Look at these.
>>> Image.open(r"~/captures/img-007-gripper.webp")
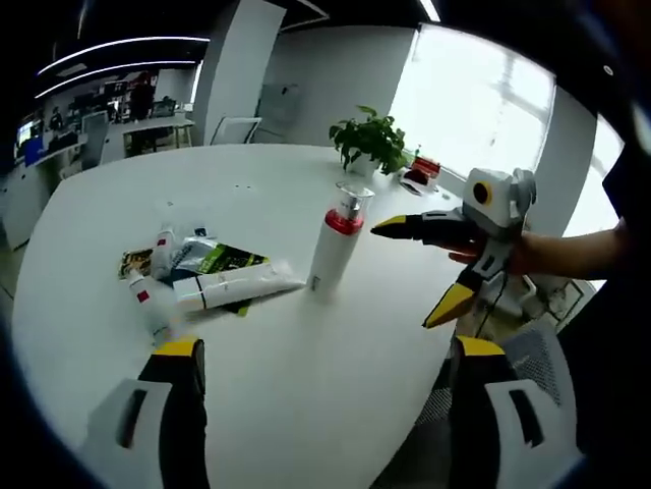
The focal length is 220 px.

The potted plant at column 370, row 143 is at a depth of 85.2 centimetres.
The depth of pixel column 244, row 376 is 18.3 centimetres.
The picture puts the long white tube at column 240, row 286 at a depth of 25.5 centimetres.
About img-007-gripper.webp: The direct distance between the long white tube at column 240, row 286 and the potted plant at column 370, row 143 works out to 82.6 centimetres.
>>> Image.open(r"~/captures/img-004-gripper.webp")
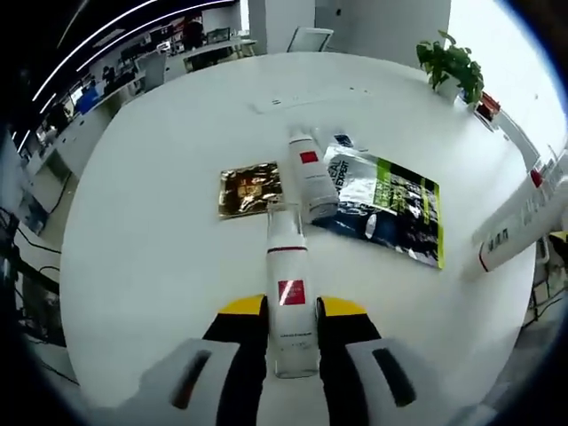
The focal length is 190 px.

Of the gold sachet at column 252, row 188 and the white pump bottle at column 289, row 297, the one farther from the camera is the gold sachet.
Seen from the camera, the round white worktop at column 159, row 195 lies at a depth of 19.0 centimetres.
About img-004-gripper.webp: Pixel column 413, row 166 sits 21.4 centimetres from the camera.
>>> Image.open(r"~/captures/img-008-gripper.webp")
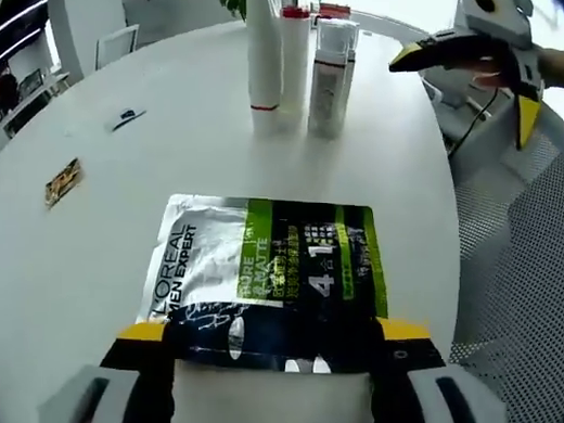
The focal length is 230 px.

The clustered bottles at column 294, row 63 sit 20.5 centimetres from the camera.
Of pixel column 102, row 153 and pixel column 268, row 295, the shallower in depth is pixel column 268, row 295.
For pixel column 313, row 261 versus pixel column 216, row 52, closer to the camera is pixel column 313, row 261.
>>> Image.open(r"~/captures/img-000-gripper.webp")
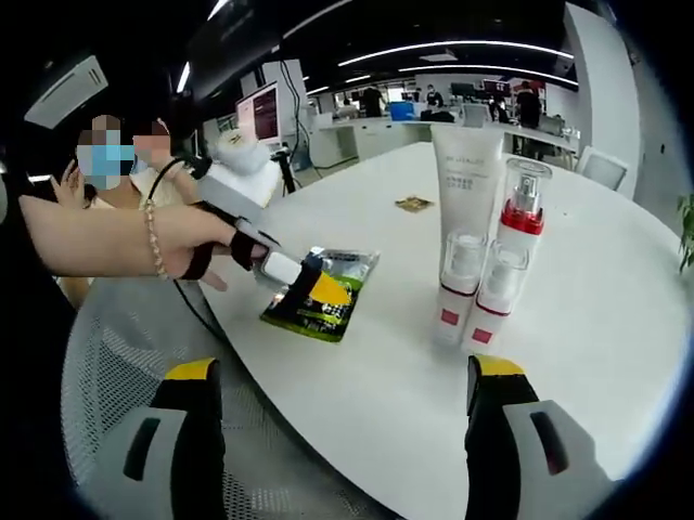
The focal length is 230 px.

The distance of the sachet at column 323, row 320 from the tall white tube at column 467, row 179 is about 21.3 centimetres.
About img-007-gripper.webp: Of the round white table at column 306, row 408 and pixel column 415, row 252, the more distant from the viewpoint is pixel column 415, row 252.
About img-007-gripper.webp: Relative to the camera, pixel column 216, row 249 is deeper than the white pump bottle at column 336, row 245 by 7.5 centimetres.
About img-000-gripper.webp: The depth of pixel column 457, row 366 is 18.3 centimetres.
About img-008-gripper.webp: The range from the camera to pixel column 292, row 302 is 12.9 centimetres.
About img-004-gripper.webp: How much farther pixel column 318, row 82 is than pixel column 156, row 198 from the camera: 18.8 centimetres.
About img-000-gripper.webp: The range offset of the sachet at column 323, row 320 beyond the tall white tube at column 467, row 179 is 10.5 centimetres.
